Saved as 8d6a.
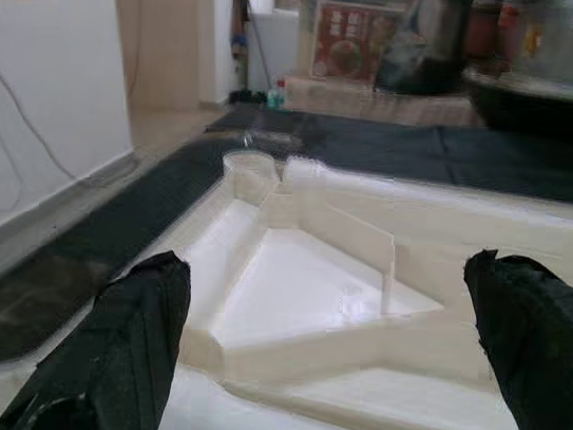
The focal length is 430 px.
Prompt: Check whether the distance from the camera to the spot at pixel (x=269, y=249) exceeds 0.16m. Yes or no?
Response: Yes.

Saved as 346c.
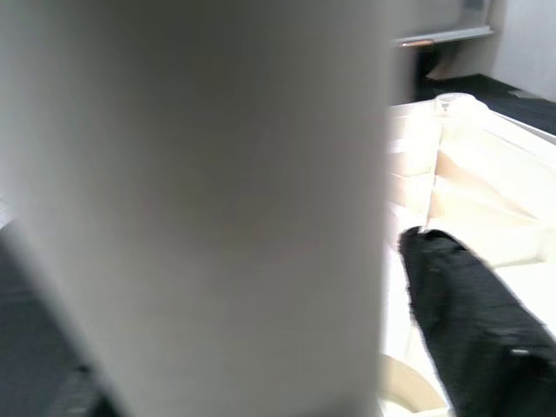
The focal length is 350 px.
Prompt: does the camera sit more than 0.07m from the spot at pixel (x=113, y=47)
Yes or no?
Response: No.

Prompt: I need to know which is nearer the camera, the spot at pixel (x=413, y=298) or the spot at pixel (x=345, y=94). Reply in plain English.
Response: The spot at pixel (x=345, y=94), it seems.

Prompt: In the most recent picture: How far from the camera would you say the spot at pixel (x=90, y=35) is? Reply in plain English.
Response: It's roughly 0.044m from the lens.

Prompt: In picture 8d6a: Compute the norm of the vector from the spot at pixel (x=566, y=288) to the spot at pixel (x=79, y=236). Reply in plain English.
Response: Estimated: 0.345m.

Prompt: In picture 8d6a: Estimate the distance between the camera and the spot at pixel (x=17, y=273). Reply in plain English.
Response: I'd estimate 0.295m.

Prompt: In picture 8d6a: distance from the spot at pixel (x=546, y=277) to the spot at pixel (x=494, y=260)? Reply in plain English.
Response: My estimate is 0.011m.

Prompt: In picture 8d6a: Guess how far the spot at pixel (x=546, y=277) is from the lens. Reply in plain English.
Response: Estimated at 0.083m.

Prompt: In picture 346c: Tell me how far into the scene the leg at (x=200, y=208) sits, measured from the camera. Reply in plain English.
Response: About 0.051m.

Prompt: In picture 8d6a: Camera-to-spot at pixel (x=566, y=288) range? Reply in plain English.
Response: Estimated at 0.079m.

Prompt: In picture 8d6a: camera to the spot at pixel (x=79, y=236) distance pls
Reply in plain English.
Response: The camera is 0.344m from the spot at pixel (x=79, y=236).

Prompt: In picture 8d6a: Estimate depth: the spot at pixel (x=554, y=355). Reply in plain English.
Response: I'd say 0.070m.

